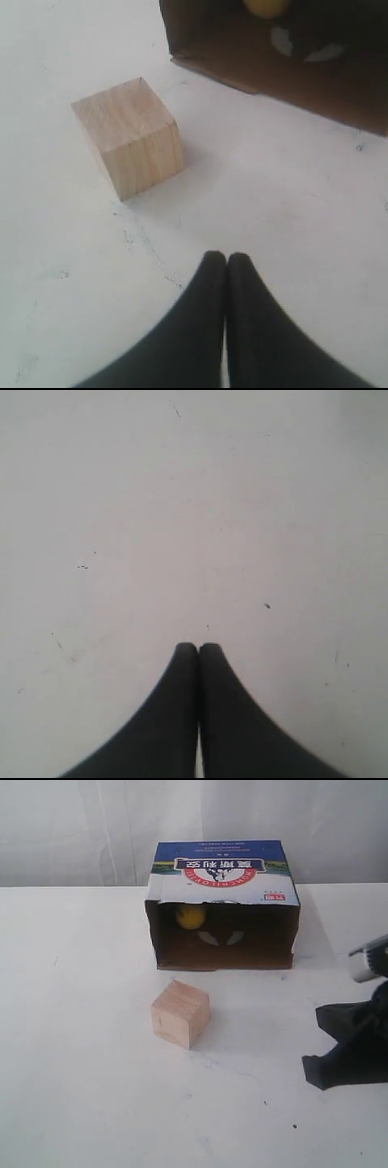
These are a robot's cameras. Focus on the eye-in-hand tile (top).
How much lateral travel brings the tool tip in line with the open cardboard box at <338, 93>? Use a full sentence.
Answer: The lateral shift required before the jaws line up with the open cardboard box at <338, 93> is 4.5 in right.
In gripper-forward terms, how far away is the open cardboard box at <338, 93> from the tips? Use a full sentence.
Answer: The approach depth from the fingertips to the open cardboard box at <338, 93> is about 11.8 in.
